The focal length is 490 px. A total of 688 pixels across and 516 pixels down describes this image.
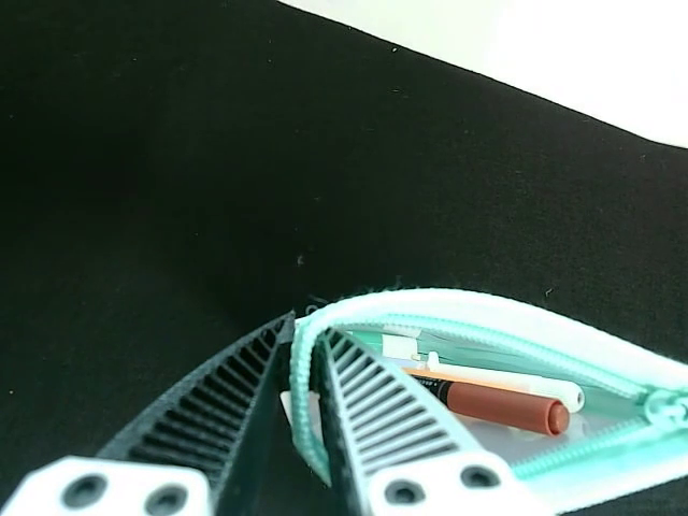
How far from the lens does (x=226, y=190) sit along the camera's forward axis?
285mm

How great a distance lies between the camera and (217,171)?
286 mm

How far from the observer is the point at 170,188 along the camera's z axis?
0.914 feet

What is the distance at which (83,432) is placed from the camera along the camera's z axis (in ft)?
0.81

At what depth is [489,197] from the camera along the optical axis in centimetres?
32.4

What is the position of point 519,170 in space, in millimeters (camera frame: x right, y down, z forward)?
(127, -55, 333)

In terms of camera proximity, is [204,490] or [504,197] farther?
[504,197]

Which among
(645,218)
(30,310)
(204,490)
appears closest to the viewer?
(204,490)

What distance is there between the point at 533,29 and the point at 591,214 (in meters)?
0.14

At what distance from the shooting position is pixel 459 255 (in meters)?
0.31

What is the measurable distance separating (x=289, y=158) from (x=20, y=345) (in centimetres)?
17.5

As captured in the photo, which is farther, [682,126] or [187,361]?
[682,126]

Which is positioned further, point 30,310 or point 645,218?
point 645,218

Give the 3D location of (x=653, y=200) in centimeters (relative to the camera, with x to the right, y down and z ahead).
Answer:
(23.1, -3.7, 35.4)

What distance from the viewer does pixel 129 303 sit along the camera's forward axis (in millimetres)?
263

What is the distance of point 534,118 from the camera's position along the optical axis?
34.3cm

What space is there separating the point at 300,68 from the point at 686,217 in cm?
29.7

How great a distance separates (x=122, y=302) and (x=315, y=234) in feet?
0.37

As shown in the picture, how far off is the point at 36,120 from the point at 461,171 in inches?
10.00

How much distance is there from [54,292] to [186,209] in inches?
3.15

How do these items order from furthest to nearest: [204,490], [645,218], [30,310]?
[645,218] → [30,310] → [204,490]

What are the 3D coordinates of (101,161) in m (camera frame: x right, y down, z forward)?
(-0.128, -0.050, 0.273)

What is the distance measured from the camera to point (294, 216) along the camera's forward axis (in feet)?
0.96
